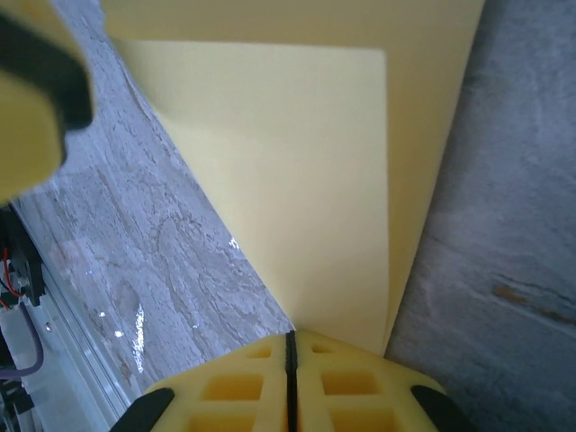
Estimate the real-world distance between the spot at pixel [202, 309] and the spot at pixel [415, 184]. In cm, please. I get 9 cm.
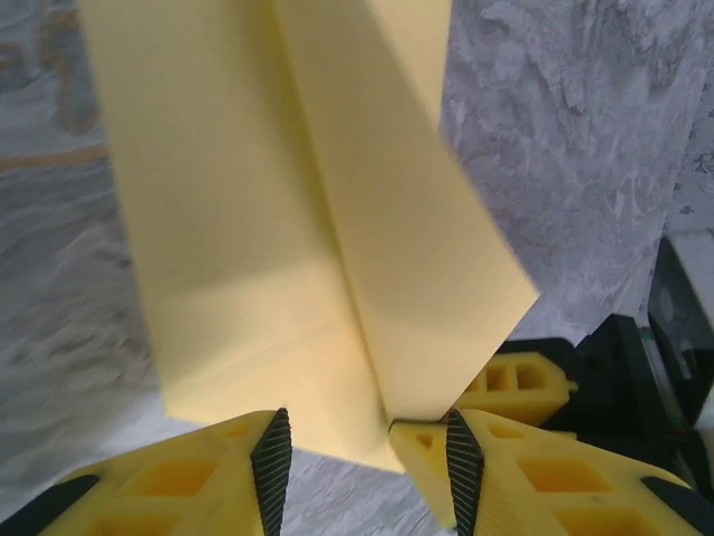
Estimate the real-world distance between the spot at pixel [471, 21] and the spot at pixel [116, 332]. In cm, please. I get 14 cm.
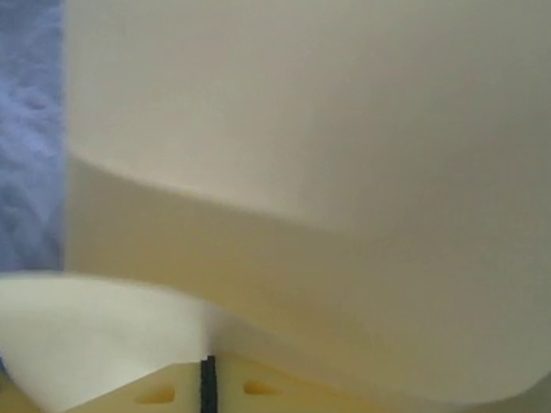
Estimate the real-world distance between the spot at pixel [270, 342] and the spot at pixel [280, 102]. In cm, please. I get 4 cm.
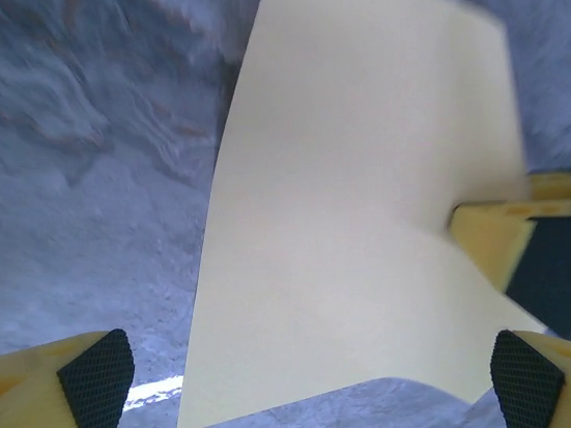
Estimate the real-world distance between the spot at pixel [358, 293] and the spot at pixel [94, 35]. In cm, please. I get 16 cm.
